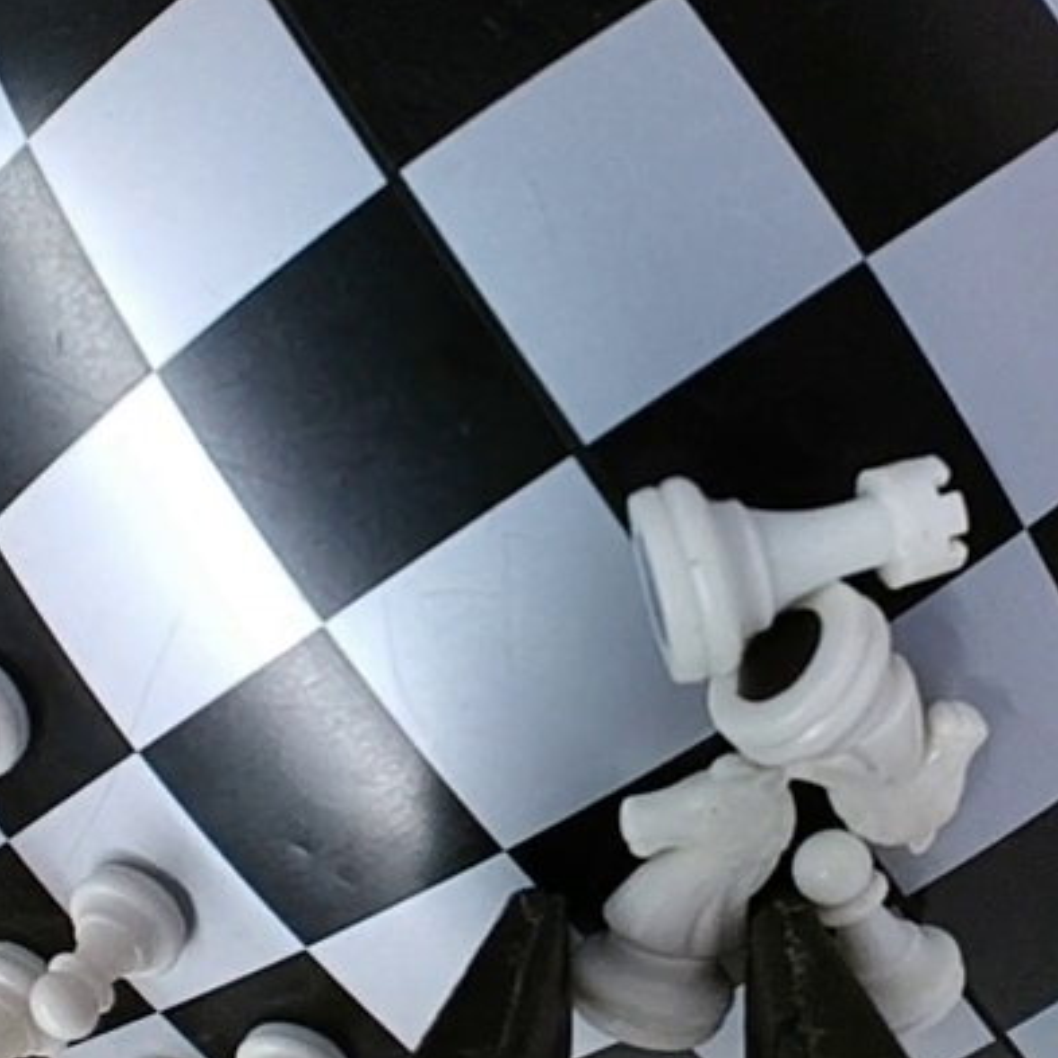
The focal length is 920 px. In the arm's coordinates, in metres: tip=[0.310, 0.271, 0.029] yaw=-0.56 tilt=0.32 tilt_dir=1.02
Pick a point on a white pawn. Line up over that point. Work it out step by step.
White pawn: at (908, 967)
Spot straight below the gripper: (658, 926)
Offset right in the picture ≈ 0.027 m
Offset up in the picture ≈ -0.004 m
Picture right, in the arm's axes = (cos(yaw), sin(yaw)) = (cos(-0.56), sin(-0.56)) = (0.847, -0.531)
Picture up, in the arm's axes = (-sin(yaw), cos(yaw)) = (0.531, 0.847)
Move = offset right × picture right + offset up × picture up = 0.027 × (0.847, -0.531) + (-0.004) × (0.531, 0.847) = (0.021, -0.018) m
Goal = tip + move = (0.310, 0.271) + (0.021, -0.018) = (0.331, 0.253) m
Distance to move = √(0.021² + (-0.018)²) = 0.028 m
Lined up before the move (within 0.02 m)? 0.028 ≥ 0.02, so no
